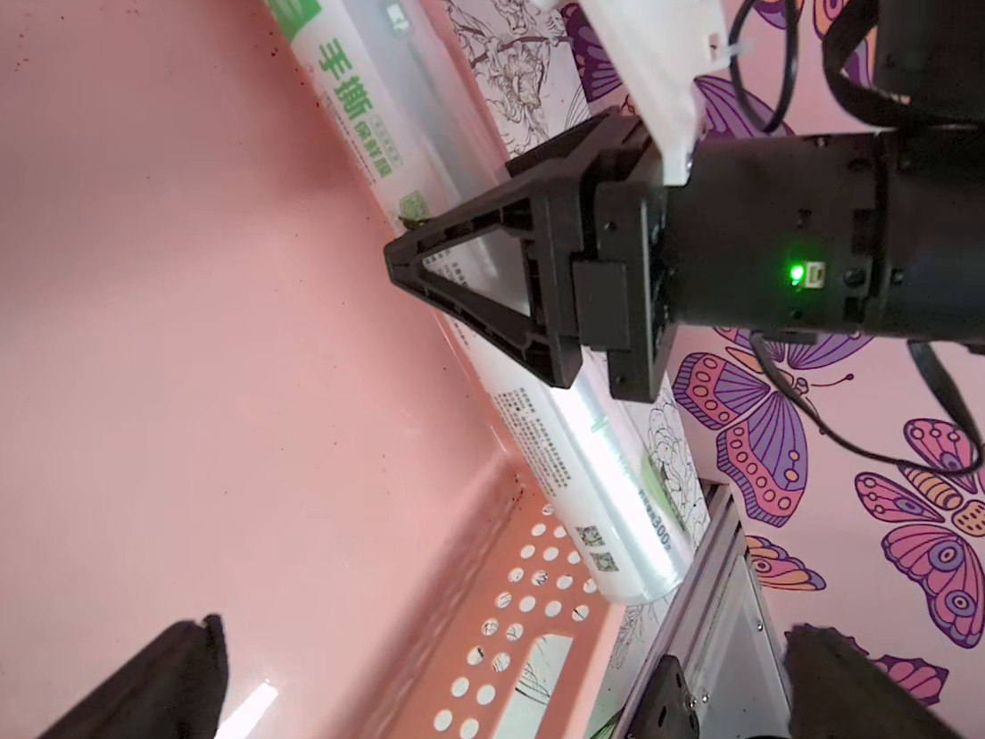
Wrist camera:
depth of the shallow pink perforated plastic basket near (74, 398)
approx. 194 mm
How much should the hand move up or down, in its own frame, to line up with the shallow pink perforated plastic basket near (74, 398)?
21 mm down
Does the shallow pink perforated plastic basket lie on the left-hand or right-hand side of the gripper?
left
